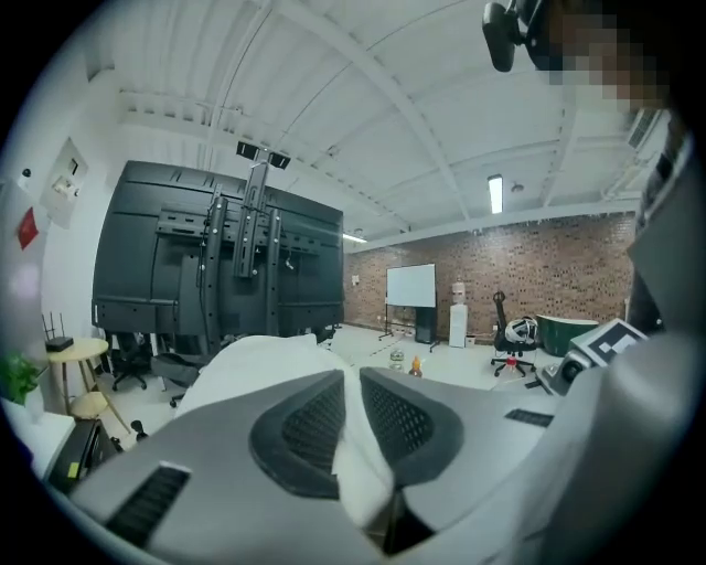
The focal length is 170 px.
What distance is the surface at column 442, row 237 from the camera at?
12.8 ft.
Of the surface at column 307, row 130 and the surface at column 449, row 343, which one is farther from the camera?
The surface at column 449, row 343.
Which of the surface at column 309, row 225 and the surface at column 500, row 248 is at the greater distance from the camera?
The surface at column 500, row 248.
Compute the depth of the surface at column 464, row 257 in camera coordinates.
11.4 ft.
